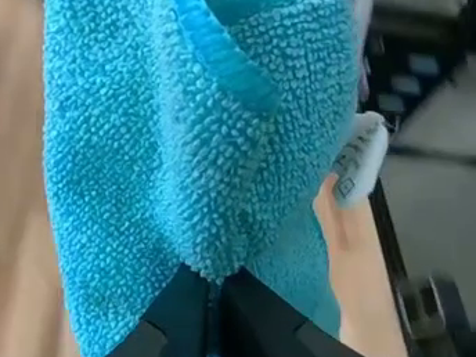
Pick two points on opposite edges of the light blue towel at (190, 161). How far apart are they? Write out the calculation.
Actual span ~ 7.0 cm
Endpoints: (44, 161), (331, 161)
Span in pixels = 331 - 44 = 287 px
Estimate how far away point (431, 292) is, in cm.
42.4
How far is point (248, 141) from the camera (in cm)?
9.0
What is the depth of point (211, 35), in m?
0.088
